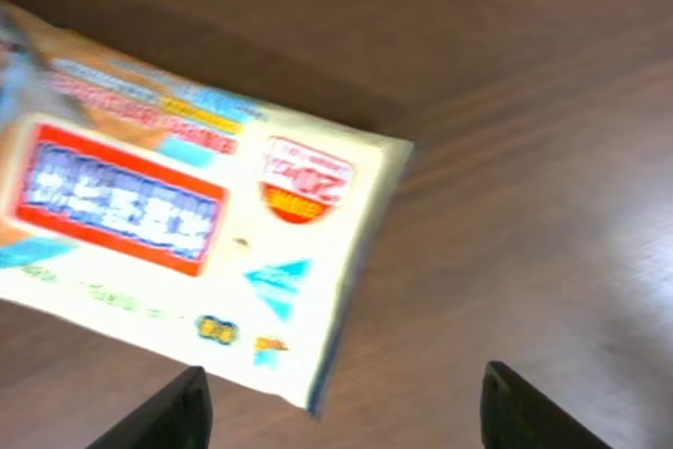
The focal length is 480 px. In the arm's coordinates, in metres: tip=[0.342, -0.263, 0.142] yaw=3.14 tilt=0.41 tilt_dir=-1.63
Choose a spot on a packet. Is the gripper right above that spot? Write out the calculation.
Packet: pixel (141, 202)
Going straight down, the gripper lands at: (339, 281)
Error right in the picture ≈ -0.084 m
Error up in the picture ≈ 0.035 m
Picture right, in the arm's axes = (cos(yaw), sin(yaw)) = (cos(3.14), sin(3.14)) = (-1.000, 0.002)
Picture up, in the arm's axes = (-sin(yaw), cos(yaw)) = (-0.002, -1.000)
Move = error right × picture right + error up × picture up = -0.084 × (-1.000, 0.002) + 0.035 × (-0.002, -1.000) = (0.084, -0.035) m
Goal = tip + move = (0.342, -0.263) + (0.084, -0.035) = (0.426, -0.298) m
Length of the move = √(0.084² + (-0.035)²) = 0.091 m
Lined up (within 0.02 m)? 0.091 ≥ 0.02, so no
